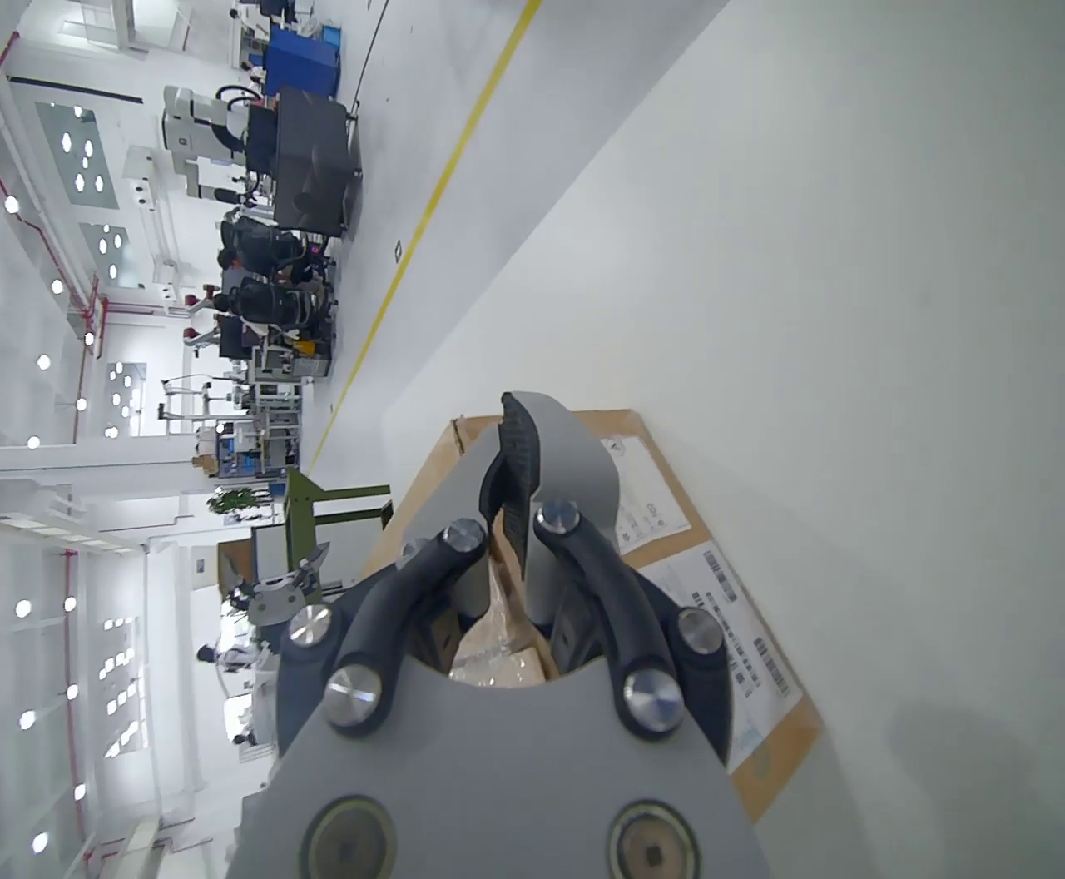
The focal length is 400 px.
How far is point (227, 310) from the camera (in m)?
3.639
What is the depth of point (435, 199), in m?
2.058
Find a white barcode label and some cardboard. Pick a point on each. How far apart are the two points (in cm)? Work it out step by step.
White barcode label: pixel (649, 511), depth ≈ 24.2 cm
Cardboard: pixel (775, 761), depth ≈ 18.1 cm
Difference across the image ≈ 12.5 cm
Depth difference = 24.2 - 18.1 = 6.1 cm
Total distance = sqrt(difference across the image^2 + depth difference^2) = sqrt(12.5^2 + 6.1^2) = 13.9 cm
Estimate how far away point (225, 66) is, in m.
4.315
